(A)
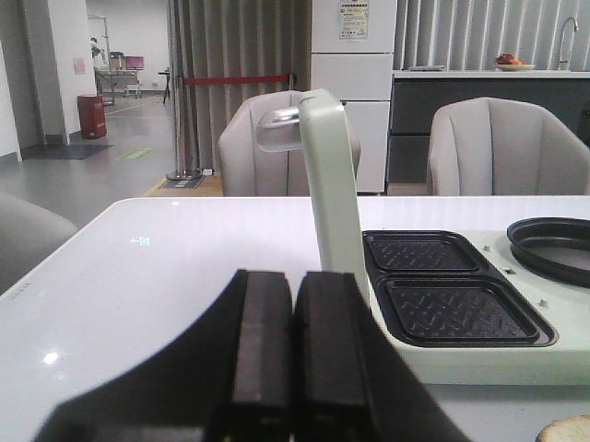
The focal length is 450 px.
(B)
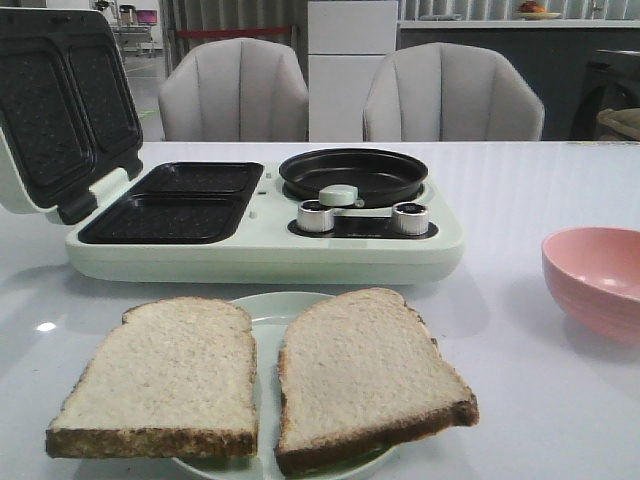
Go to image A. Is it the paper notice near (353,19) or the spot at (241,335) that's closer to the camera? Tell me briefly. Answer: Looks like the spot at (241,335).
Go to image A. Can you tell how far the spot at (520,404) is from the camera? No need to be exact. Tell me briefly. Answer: 38 centimeters from the camera.
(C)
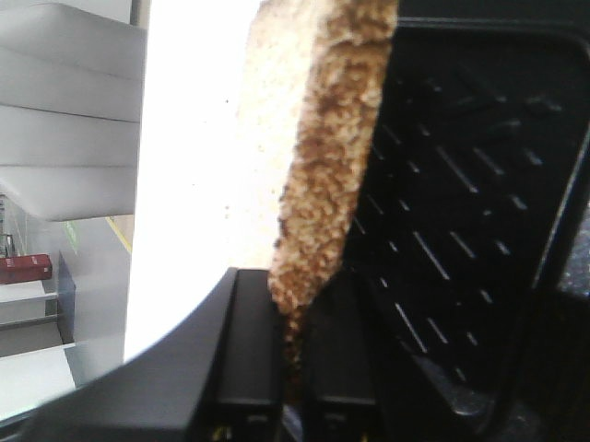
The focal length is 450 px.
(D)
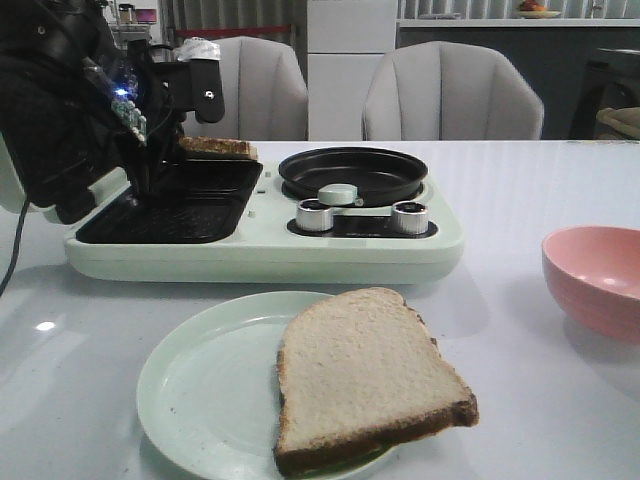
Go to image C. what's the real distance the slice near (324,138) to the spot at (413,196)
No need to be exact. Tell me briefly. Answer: Somewhere around 6 centimeters.
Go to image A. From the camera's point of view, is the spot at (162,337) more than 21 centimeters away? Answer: Yes
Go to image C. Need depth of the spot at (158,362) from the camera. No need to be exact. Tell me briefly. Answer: Somewhere near 8 centimeters.
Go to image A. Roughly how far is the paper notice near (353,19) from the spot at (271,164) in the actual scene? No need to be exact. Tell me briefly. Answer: Best guess: 189 centimeters.
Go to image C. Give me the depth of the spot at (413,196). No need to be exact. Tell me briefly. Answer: 14 centimeters or so.
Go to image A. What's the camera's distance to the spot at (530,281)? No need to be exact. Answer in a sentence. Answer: The spot at (530,281) sits about 46 centimeters away.
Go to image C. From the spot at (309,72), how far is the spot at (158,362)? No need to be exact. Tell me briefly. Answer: Around 6 centimeters.
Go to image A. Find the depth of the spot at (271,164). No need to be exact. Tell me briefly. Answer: About 164 centimeters from the camera.
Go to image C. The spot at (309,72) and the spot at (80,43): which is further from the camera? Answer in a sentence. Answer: The spot at (80,43) is deeper.
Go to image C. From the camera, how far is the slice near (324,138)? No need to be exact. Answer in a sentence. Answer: The slice near (324,138) sits about 9 centimeters away.
